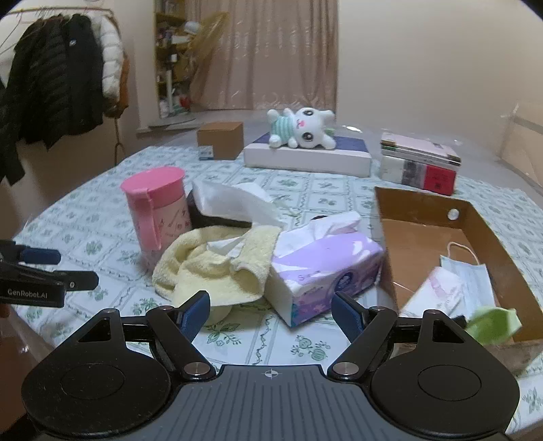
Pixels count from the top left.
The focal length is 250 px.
the brown cardboard box at pixel [438, 210] camera depth	416 mm
distance from camera to the purple tissue box at pixel [326, 271]	249 mm
Euclidean distance the spot at pixel [296, 310] to the purple tissue box at pixel [326, 271]	49 mm
distance from the face mask at pixel [472, 275] to the brown cardboard box at pixel [438, 210]	159 mm
